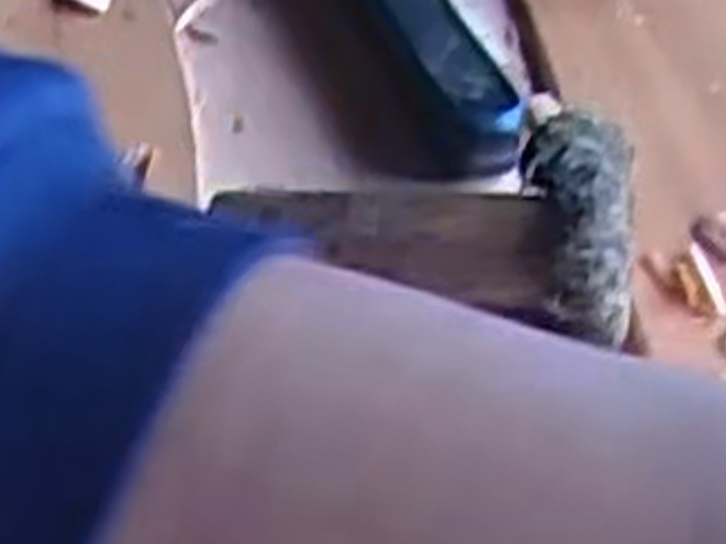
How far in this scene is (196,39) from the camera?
1.413ft

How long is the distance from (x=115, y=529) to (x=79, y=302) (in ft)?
0.079

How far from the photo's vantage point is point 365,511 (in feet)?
0.527

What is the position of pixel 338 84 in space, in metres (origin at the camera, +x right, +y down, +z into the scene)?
(-0.006, -0.044, 0.410)

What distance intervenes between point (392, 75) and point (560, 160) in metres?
0.070

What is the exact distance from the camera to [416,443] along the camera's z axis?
0.532 ft

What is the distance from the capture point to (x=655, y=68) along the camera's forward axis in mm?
422

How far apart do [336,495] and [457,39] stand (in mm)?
246

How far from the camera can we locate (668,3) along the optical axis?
1.416 ft

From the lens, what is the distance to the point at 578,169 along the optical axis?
0.337 metres

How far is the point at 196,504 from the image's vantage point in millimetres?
167

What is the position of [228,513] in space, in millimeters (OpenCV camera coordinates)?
(-13, 23, 166)

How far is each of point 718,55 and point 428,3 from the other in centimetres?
7.0

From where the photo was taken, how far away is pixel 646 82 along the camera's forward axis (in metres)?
0.421

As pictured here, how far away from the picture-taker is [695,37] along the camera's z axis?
0.423 meters

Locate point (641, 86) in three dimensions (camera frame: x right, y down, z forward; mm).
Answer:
(67, -45, 420)
